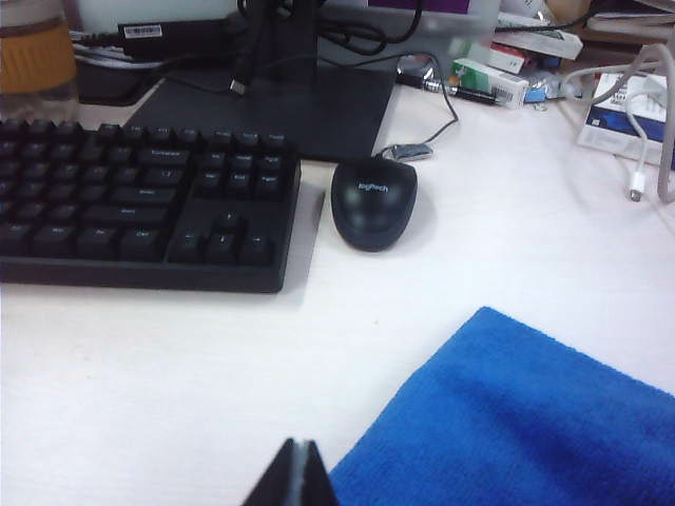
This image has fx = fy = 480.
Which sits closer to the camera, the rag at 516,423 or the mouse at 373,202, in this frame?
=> Looks like the rag.
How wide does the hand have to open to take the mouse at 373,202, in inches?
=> Maybe 2.3 in.
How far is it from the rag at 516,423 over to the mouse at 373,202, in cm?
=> Around 16.6 cm, point to point.
